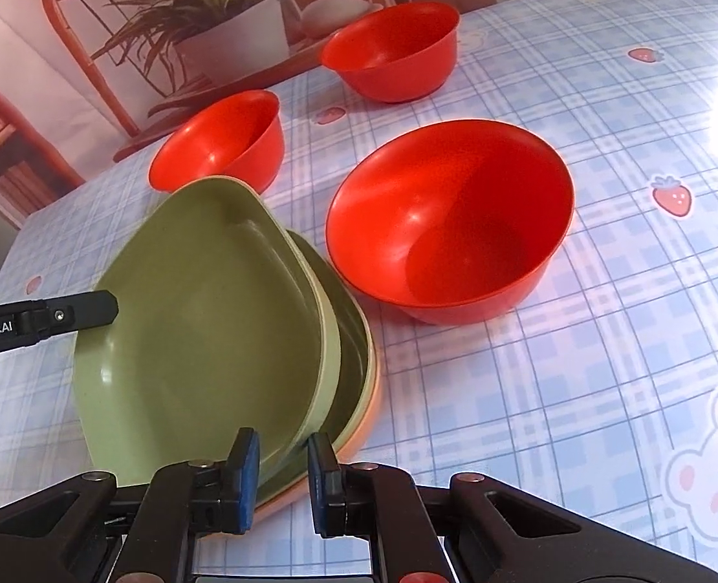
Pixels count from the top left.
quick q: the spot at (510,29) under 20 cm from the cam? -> No.
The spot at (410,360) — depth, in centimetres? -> 23.4 cm.
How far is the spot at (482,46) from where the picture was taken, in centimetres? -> 38.1 cm.
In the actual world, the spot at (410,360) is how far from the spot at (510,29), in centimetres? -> 33.5 cm.
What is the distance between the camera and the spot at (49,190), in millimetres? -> 648 mm.
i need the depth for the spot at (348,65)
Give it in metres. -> 0.377 m.
